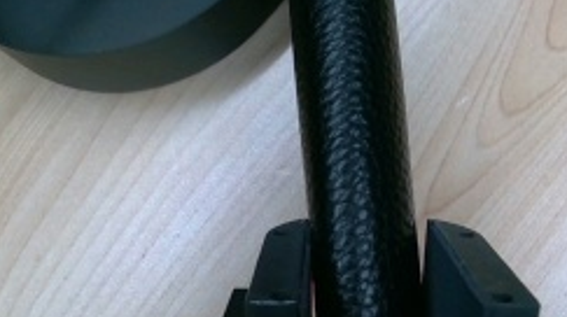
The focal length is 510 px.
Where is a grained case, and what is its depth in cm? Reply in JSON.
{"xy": [355, 94], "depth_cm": 9.8}
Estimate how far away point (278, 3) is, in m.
0.20
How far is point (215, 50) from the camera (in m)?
0.19
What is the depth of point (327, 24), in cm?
10.1
